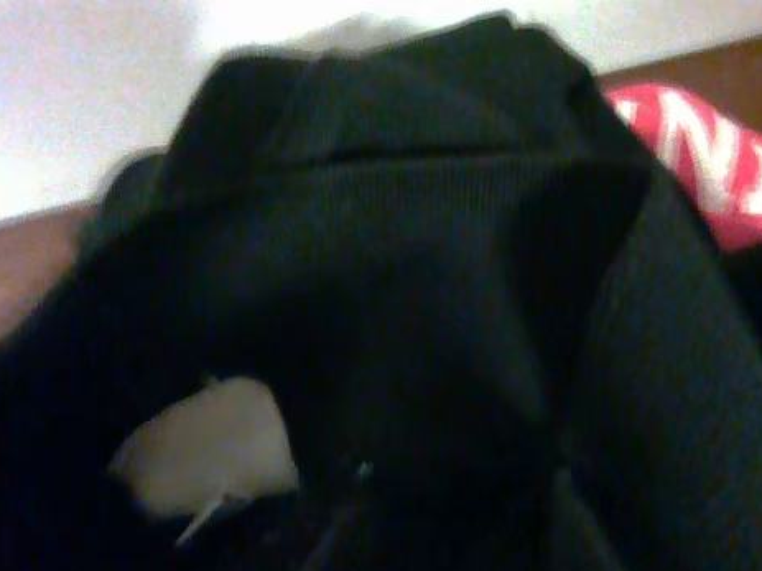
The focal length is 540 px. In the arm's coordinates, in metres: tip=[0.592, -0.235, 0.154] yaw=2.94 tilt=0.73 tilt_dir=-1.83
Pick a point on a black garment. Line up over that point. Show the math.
Black garment: at (405, 241)
Where the gripper would land: (456, 487)
Error right in the picture ≈ -0.012 m
Error up in the picture ≈ 0.047 m
Picture right, in the arm's axes = (cos(yaw), sin(yaw)) = (cos(2.94), sin(2.94)) = (-0.980, 0.200)
Picture up, in the arm's axes = (-sin(yaw), cos(yaw)) = (-0.200, -0.980)
Move = error right × picture right + error up × picture up = -0.012 × (-0.980, 0.200) + 0.047 × (-0.200, -0.980) = (0.002, -0.048) m
Goal = tip + move = (0.592, -0.235) + (0.002, -0.048) = (0.594, -0.283) m
Distance to move = √(0.002² + (-0.048)²) = 0.048 m
Already lined up (within 0.02 m)? 0.048 ≥ 0.02, so no
